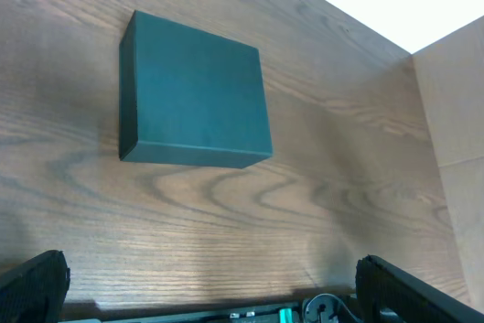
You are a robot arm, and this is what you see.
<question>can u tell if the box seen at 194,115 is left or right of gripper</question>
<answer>Left</answer>
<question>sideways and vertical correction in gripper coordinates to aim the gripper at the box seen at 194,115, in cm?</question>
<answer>2.5 cm to the left; 3.7 cm down</answer>
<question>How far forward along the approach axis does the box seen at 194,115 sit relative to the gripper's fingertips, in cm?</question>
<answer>About 29.8 cm</answer>
